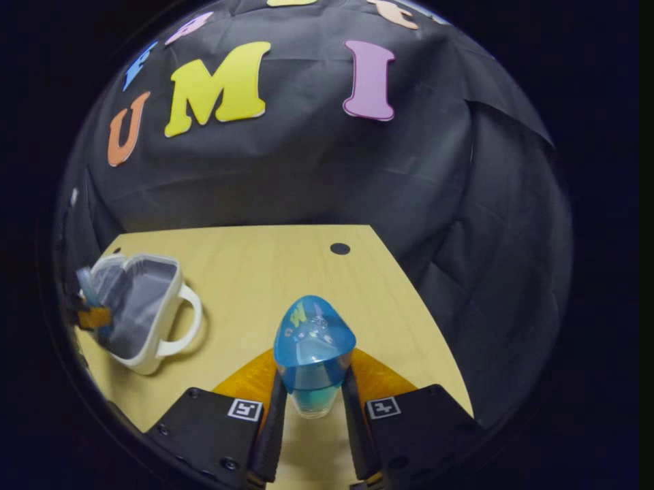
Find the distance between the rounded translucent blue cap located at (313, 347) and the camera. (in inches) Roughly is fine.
3 inches
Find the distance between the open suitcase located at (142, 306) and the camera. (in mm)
291 millimeters
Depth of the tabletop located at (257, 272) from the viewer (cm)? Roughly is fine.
46 centimeters
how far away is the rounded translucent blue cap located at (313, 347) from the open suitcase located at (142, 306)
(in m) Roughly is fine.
0.43 meters
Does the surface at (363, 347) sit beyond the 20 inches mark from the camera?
no
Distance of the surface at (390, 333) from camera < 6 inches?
no
